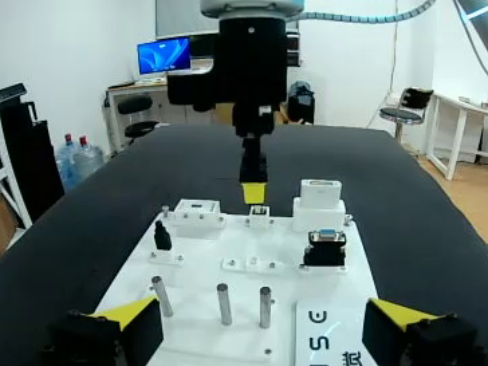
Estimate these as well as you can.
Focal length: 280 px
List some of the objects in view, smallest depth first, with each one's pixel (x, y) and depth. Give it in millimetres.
1. metal peg: [223, 292]; 191 mm
2. metal peg: [266, 299]; 194 mm
3. metal peg: [158, 286]; 197 mm
4. white plastic block: [305, 219]; 321 mm
5. white plastic block: [201, 213]; 328 mm
6. black stool: [413, 101]; 1890 mm
7. black stool: [140, 105]; 2094 mm
8. computer monitor: [164, 55]; 2734 mm

